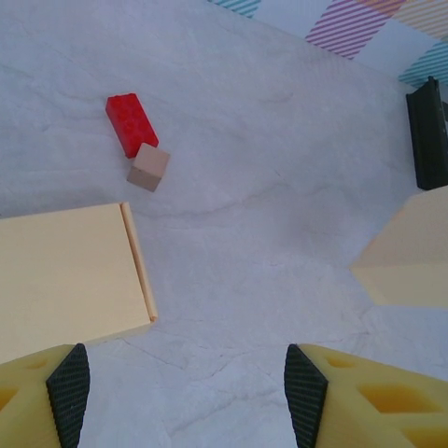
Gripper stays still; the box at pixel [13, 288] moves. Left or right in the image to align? right
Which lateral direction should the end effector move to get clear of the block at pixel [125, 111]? right
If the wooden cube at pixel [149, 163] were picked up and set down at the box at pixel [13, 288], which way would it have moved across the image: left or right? left
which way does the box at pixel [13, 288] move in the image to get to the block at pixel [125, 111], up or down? up
